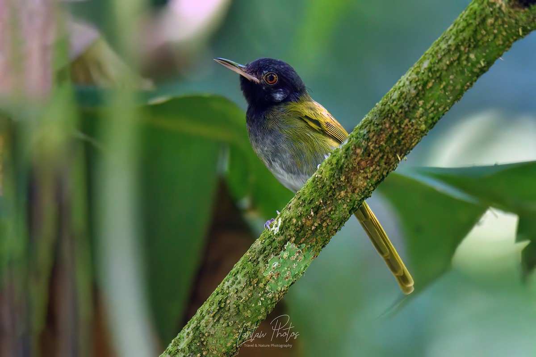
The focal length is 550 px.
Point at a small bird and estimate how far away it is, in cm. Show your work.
Pixel: (299, 139)
Endpoints: (219, 58), (412, 290)
Span in the image = √((412 − 219)² + (290 − 58)²) = 302 px
Real span ≈ 12.3 cm
Depth = focal length × real span ÷ span in the image = 550 × 12.3 ÷ 302 = 22.4 cm
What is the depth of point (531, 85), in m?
0.255
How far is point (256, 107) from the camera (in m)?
0.228
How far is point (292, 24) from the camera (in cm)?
26.6
